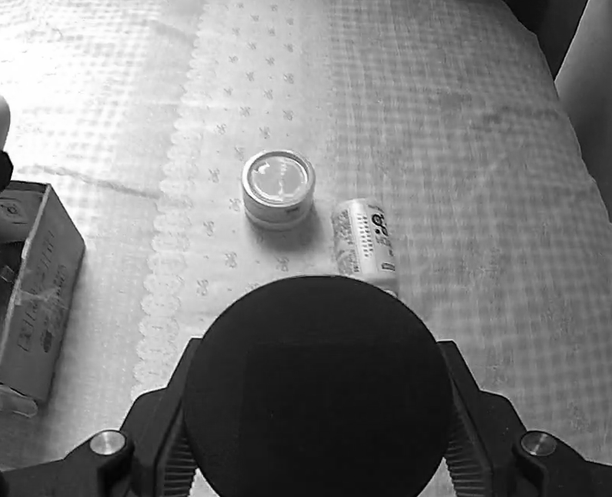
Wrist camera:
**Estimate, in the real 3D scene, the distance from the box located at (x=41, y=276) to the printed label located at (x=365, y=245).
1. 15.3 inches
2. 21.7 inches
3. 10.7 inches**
3

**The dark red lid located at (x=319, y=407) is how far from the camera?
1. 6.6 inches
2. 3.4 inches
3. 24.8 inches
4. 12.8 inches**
2

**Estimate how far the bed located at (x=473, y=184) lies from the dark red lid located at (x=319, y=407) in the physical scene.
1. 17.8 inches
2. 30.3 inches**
1

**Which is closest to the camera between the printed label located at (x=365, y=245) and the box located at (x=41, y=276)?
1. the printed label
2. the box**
2

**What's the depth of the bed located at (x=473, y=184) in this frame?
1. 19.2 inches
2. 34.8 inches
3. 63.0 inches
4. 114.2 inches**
1

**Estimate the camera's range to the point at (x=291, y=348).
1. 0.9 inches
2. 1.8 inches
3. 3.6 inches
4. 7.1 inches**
3

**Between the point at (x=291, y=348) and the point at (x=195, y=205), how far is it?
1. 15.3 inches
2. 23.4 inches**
1

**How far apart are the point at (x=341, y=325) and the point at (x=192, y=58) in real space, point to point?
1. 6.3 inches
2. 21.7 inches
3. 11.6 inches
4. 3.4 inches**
2

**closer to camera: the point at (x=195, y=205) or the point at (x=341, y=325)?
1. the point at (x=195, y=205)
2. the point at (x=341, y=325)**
2

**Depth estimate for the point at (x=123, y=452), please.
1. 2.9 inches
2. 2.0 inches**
1

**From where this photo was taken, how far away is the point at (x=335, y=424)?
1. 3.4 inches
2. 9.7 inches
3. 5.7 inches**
1

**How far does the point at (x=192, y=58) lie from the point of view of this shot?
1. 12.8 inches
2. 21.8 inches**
2

